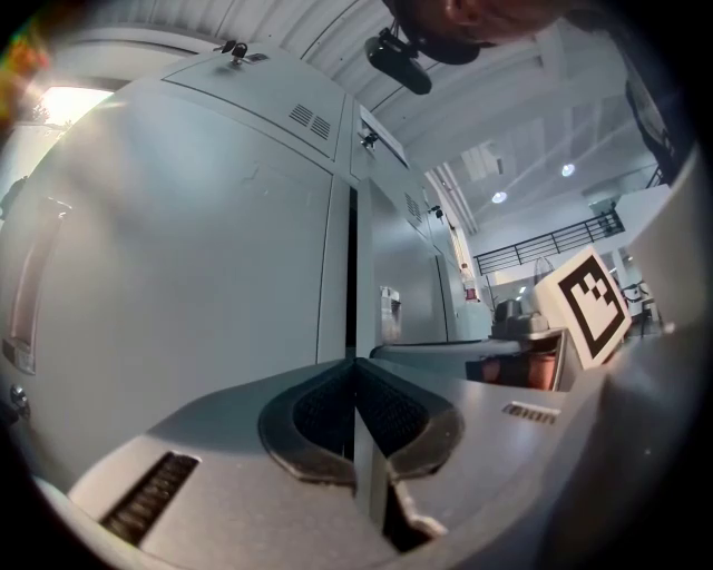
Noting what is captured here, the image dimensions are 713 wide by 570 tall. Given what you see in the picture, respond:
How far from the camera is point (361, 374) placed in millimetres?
97

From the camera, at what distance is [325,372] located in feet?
0.295

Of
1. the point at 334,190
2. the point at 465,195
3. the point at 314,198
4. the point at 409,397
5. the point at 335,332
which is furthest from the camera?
the point at 465,195

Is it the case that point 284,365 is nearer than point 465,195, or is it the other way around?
point 284,365

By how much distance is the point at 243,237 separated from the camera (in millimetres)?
108

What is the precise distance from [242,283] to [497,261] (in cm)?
650.0

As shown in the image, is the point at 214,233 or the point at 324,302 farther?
the point at 324,302

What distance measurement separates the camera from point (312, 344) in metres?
0.126

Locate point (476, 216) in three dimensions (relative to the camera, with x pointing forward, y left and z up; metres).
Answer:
(4.816, -4.182, 2.208)

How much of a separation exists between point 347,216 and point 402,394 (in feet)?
0.606

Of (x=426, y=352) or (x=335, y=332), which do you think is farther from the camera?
(x=335, y=332)

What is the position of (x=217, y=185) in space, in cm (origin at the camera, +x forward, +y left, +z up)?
(9.8, 10.5, 7.4)

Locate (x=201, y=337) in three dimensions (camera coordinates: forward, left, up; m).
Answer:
(0.076, 0.090, -0.034)

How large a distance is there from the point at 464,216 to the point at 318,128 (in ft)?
20.572

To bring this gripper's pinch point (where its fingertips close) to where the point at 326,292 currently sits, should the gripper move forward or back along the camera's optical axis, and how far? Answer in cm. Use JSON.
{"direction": "forward", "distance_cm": 3.9}

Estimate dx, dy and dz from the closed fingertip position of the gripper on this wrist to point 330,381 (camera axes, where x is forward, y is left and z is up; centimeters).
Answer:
(-2.7, 2.1, -0.1)

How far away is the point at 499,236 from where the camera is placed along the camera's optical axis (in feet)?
14.451

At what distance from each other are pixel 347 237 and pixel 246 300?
0.122 meters

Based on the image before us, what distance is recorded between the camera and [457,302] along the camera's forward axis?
45.2cm

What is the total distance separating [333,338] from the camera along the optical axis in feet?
0.462

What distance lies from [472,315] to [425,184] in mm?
533

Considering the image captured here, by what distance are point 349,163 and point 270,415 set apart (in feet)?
0.987

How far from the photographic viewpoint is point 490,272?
4.632m

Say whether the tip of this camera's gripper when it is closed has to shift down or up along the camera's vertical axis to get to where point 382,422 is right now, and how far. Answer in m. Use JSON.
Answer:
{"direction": "down", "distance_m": 0.025}

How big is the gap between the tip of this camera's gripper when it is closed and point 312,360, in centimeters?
4.3

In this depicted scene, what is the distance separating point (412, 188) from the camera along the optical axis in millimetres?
428

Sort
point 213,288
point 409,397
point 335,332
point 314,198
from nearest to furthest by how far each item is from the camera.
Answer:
point 409,397, point 213,288, point 335,332, point 314,198
